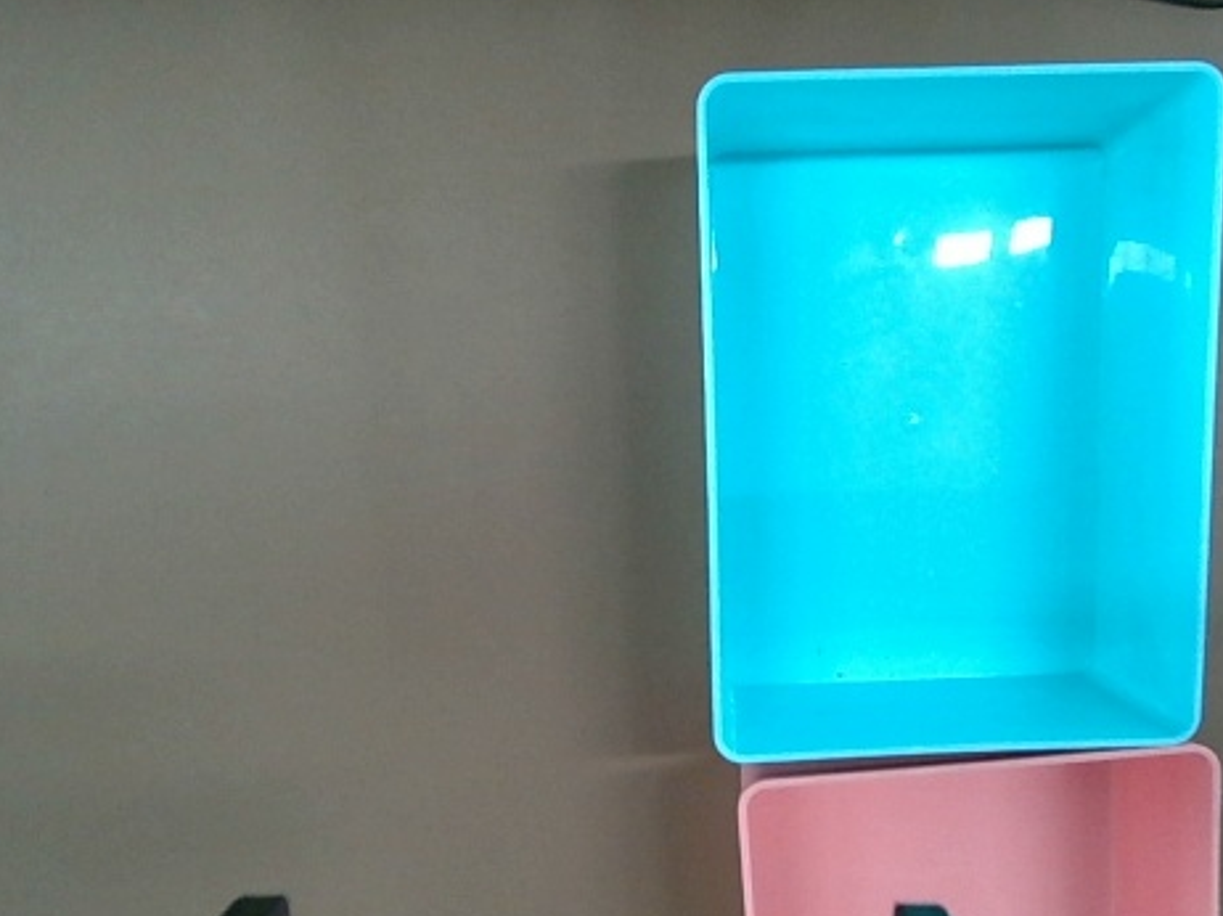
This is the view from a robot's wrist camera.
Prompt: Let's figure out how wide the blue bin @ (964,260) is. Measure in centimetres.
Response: Roughly 25.4 cm

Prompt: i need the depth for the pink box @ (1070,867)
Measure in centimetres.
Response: Roughly 61.3 cm

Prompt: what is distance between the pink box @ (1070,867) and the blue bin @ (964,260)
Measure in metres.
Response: Roughly 0.363 m

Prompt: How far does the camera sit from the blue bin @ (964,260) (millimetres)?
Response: Roughly 569 mm

